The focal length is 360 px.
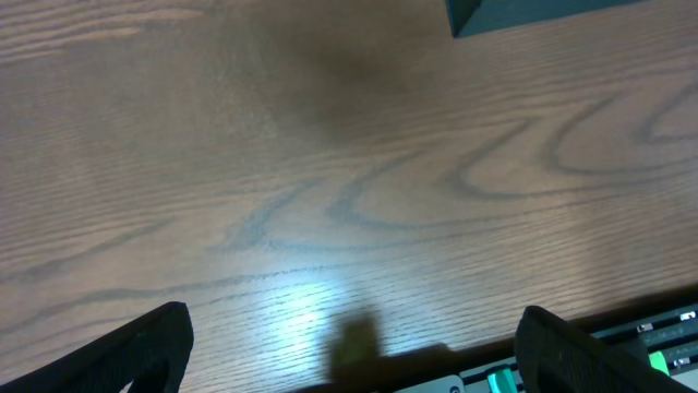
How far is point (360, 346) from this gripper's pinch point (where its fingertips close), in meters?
0.269

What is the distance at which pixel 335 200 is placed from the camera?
34.0 centimetres

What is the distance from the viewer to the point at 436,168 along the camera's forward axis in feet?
1.118

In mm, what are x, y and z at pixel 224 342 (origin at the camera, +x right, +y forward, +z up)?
(-123, 338, -139)

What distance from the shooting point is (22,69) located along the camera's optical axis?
0.335m

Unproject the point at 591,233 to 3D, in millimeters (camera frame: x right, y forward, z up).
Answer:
(234, 343, -35)

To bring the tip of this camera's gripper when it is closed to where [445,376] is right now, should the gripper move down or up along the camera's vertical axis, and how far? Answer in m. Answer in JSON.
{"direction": "down", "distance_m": 0.126}

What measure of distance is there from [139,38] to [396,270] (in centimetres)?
33.2

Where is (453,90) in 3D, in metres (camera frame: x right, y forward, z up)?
(0.097, 0.341, 0.103)

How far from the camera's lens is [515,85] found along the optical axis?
1.121 feet

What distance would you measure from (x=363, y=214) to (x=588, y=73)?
259 mm

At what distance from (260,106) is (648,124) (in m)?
0.378

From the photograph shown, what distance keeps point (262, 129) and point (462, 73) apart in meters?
0.200

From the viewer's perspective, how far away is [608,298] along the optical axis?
0.344 meters

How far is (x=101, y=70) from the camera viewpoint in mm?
336

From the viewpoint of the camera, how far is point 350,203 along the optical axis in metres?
0.340

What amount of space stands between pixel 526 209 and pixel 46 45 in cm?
48.7

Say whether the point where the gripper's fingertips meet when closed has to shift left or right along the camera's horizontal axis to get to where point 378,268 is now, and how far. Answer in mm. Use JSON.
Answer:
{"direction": "right", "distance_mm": 27}

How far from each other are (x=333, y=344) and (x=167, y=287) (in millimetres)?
168

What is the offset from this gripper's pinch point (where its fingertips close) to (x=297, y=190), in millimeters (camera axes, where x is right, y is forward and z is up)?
(-51, 244, 40)

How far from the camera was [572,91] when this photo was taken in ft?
1.123

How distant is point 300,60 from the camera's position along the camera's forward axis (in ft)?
1.111
